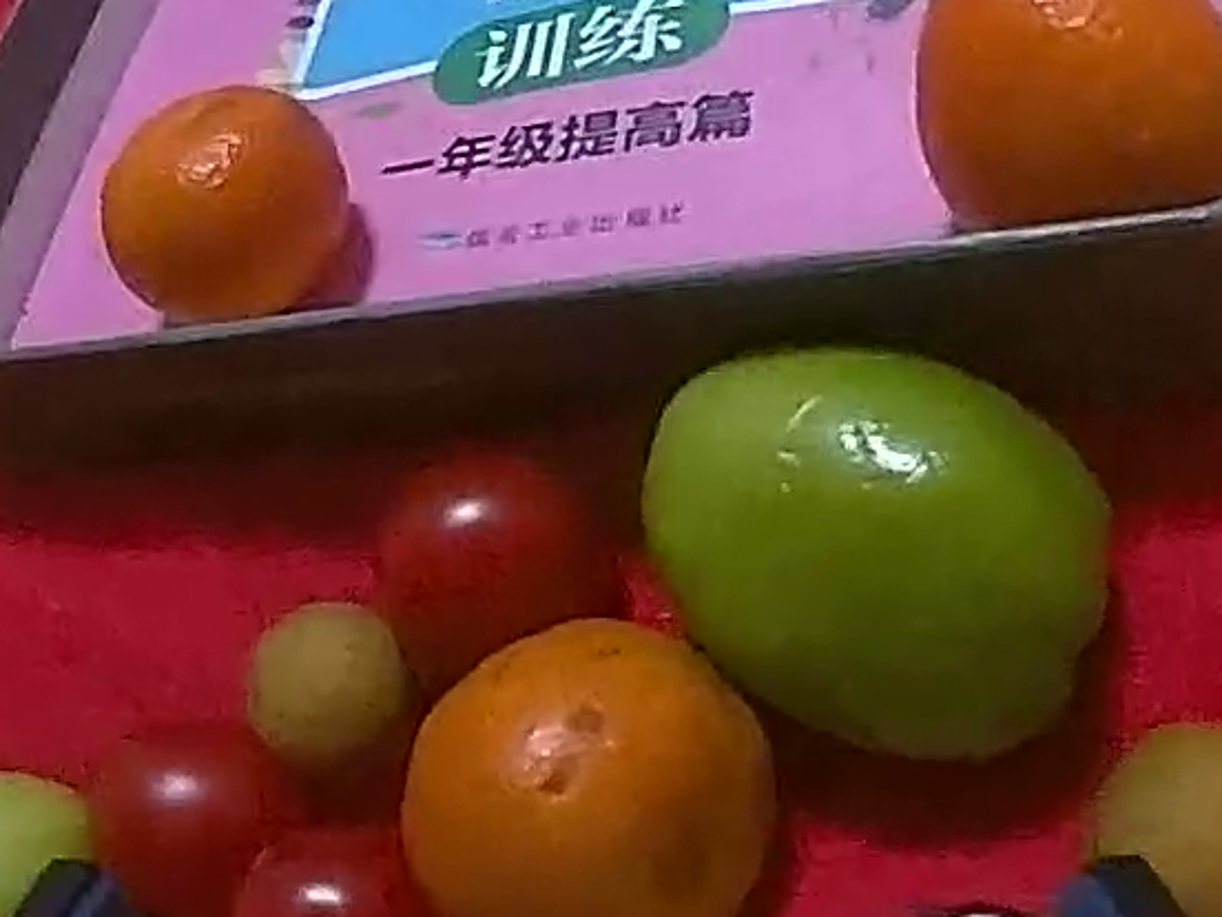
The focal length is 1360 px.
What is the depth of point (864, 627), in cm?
13.4
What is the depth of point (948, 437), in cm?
13.3
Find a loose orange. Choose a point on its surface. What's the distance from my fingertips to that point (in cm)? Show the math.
Where the fingertips would meet: at (614, 885), depth ≈ 12.9 cm
Loose orange: at (587, 798), depth ≈ 13.6 cm
Ahead = object depth - fingertip depth = 13.6 - 12.9 = 0.7 cm
Right of the fingertips ≈ -0.3 cm
Down from the fingertips ≈ -0.7 cm
Total distance = sqrt(ahead^2 + right^2 + down^2) = sqrt(0.7^2 + (-0.3)^2 + (-0.7)^2) = 1.0 cm
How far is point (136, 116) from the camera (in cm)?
25.3
